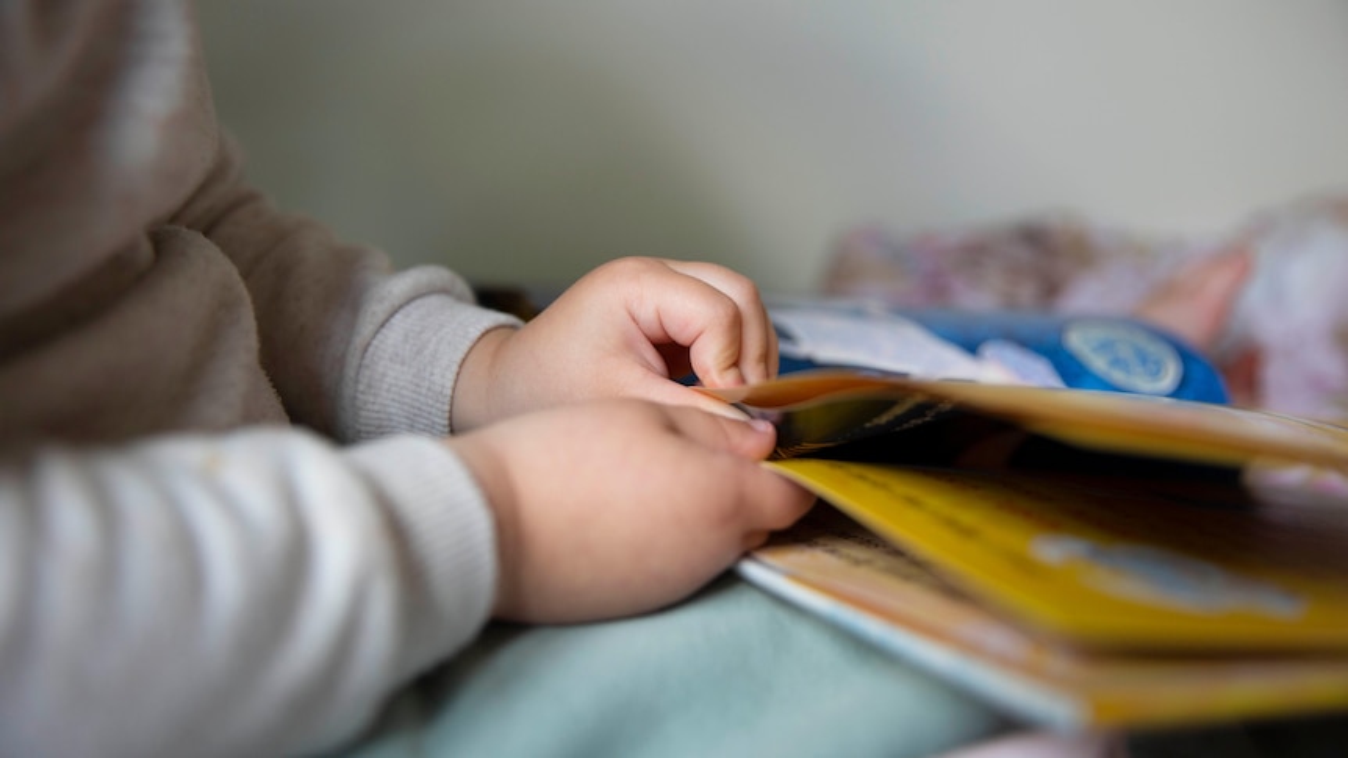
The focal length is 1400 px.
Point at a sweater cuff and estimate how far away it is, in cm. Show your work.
Position in the image: (435, 541)
Edge pixels: (407, 435), (460, 647)
Size in the image = √((460 - 407)² + (647 - 435)²) = 219 px
Actual size ≈ 5.5 cm
Depth = focal length · actual size / size in the image = 1400 · 5.5 / 219 = 35.2 cm
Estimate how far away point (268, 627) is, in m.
0.32
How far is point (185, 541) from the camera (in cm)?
31.8
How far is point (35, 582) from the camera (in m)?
0.30
